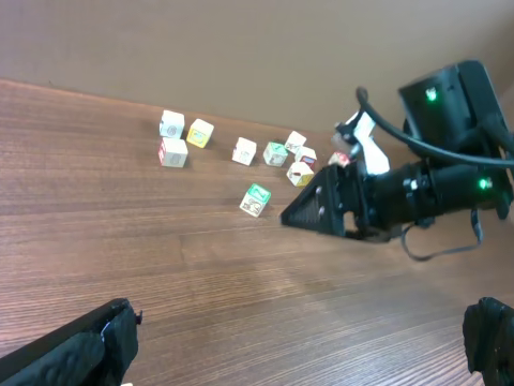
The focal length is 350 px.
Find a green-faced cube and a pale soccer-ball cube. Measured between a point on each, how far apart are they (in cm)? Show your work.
Green-faced cube: pixel (256, 197), depth: about 48.4 cm
Pale soccer-ball cube: pixel (172, 151), depth: about 47.4 cm
Offset in the image plane: about 12.9 cm
Depth offset = 48.4 - 47.4 = 1.0 cm
Distance = sqrt(offset in the image plane^2 + depth offset^2) = sqrt(12.9^2 + 1.0^2) = 12.9 cm
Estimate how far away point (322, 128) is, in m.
0.807
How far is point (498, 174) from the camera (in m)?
0.283
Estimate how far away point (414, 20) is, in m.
0.701
